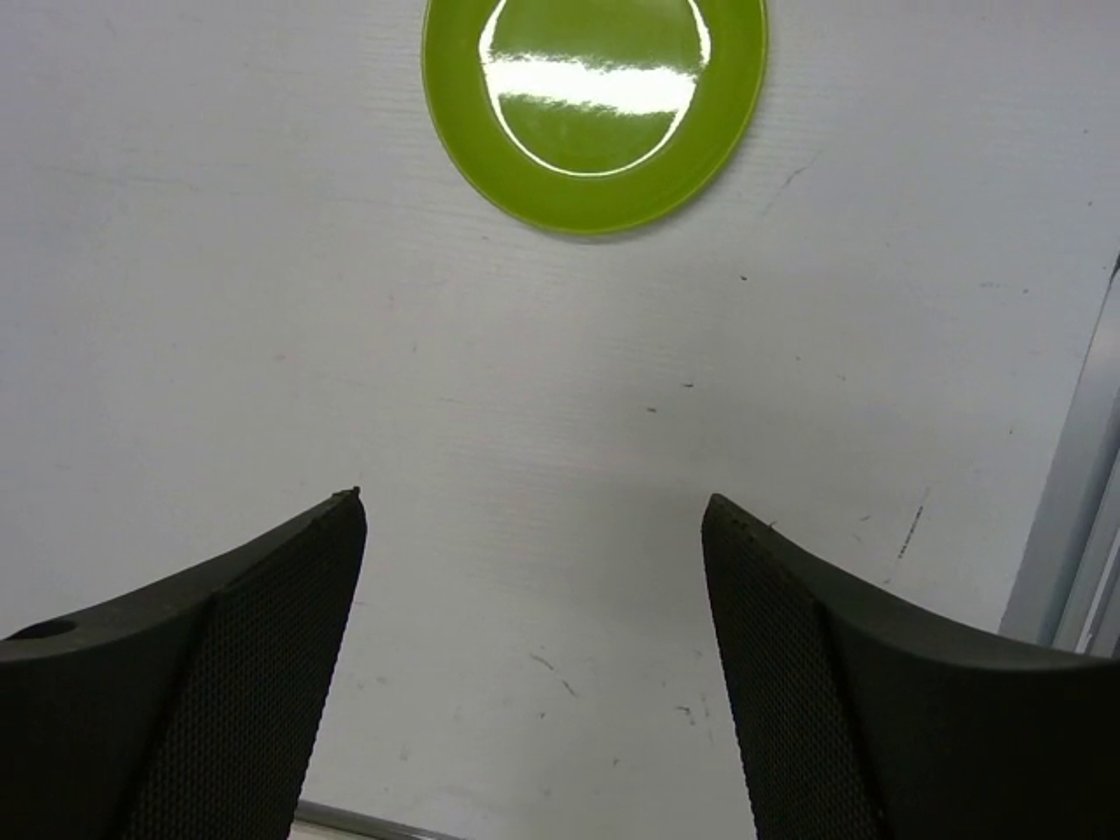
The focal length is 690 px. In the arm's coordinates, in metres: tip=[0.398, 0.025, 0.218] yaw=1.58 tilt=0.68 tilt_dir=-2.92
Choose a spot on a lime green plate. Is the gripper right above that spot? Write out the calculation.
Lime green plate: at (595, 88)
Spot straight below the gripper: (617, 372)
Offset right in the image: about -0.013 m
Offset up in the image: about 0.131 m
Image right, in the arm's axes = (cos(yaw), sin(yaw)) = (cos(1.58), sin(1.58)) = (-0.009, 1.000)
Image up, in the arm's axes = (-sin(yaw), cos(yaw)) = (-1.000, -0.009)
Move = offset right * image right + offset up * image up = -0.013 * (-0.009, 1.000) + 0.131 * (-1.000, -0.009) = (-0.131, -0.014) m
Goal = tip + move = (0.398, 0.025) + (-0.131, -0.014) = (0.267, 0.011) m
Distance to move = sqrt((-0.131)^2 + (-0.014)^2) = 0.132 m
Lined up (within 0.02 m)? 0.132 >= 0.02, so no
